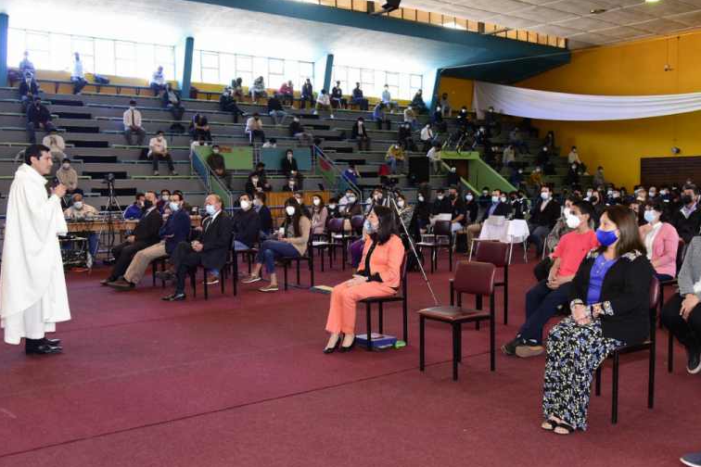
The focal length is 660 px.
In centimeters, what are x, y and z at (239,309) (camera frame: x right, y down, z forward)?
(-122, 85, 726)

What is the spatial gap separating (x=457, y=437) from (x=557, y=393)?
2.01 feet

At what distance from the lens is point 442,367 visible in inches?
192

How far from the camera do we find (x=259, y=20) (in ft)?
59.1

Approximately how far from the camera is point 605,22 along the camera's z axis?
18870 millimetres

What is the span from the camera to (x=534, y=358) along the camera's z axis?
5088 millimetres

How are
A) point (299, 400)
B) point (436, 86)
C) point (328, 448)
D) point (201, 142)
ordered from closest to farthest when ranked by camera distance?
point (328, 448)
point (299, 400)
point (201, 142)
point (436, 86)

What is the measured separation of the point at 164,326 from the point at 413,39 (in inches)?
631

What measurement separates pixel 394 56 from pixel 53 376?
19290 millimetres

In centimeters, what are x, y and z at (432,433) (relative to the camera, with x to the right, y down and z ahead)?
(45, 109, 357)

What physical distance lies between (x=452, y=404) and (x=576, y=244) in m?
2.12

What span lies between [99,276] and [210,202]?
3168 mm

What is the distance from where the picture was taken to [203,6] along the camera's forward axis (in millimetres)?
16676

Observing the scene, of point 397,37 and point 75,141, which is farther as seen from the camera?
point 397,37

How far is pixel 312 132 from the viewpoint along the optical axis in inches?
785

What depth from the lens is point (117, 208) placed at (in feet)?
42.5

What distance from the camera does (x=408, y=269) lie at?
10385 millimetres

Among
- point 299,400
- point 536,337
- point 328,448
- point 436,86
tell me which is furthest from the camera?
point 436,86

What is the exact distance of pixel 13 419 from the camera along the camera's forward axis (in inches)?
153

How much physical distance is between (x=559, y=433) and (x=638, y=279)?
984 mm

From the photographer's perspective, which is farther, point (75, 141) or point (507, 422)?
point (75, 141)

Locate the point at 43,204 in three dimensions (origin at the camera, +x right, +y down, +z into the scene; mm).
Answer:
(-2487, -236, 5344)

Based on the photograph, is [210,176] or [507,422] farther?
[210,176]
